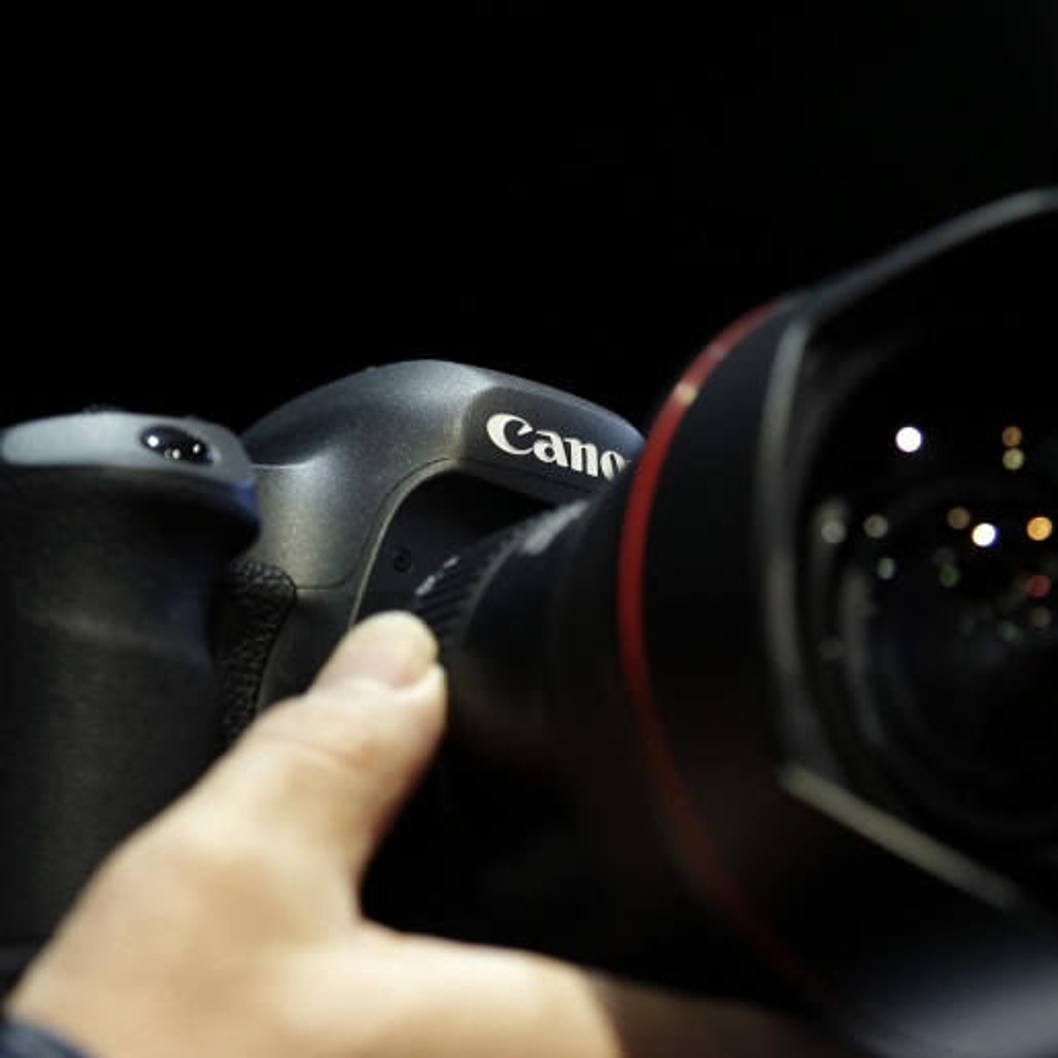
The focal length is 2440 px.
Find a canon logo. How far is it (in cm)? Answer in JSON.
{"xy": [551, 446], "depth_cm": 43.3}
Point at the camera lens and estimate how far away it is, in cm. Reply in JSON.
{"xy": [1040, 644], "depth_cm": 31.1}
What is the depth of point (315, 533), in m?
0.406
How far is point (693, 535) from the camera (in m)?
0.305
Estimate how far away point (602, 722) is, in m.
0.320
